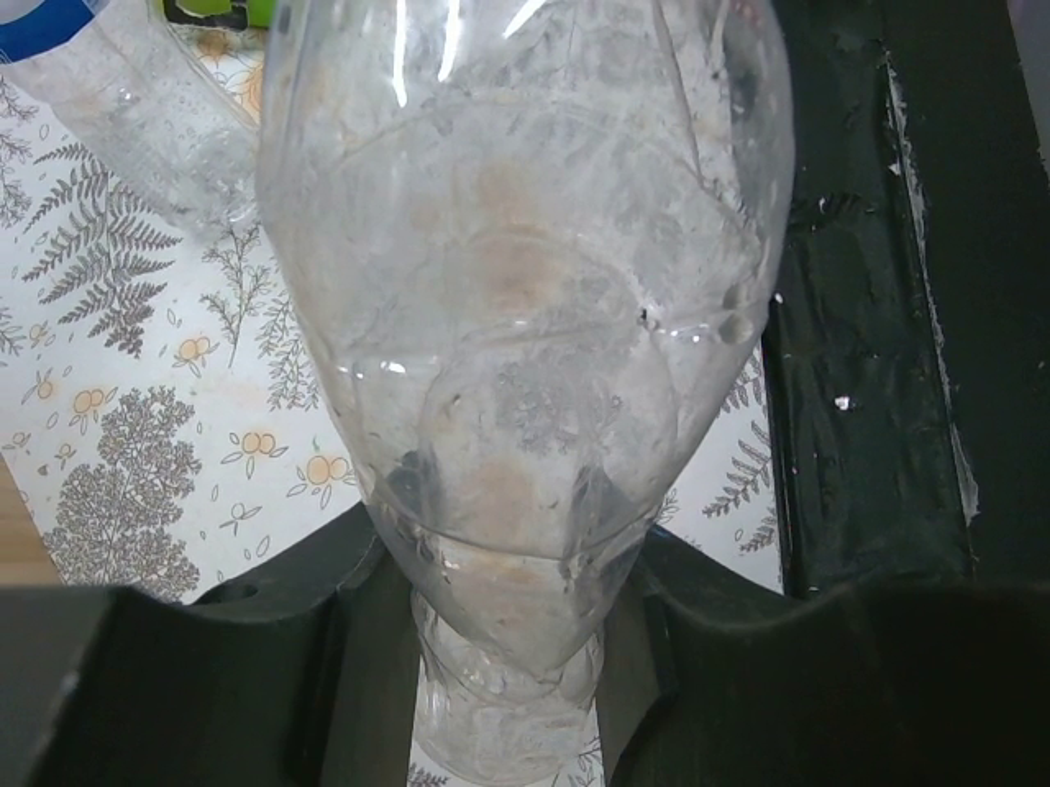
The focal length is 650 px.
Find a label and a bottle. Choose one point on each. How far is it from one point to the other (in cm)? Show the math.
Label: at (27, 33), depth ~ 21.1 cm
Bottle: at (104, 61), depth ~ 23.1 cm
Gap in the image plane ~ 1.2 cm
Depth gap = 23.1 - 21.1 = 2.0 cm
Distance = sqrt(gap in the image plane**2 + depth gap**2) = sqrt(1.2**2 + 2.0**2) = 2.3 cm
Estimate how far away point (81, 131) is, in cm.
25.7
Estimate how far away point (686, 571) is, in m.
0.085
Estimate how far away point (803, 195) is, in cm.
29.1
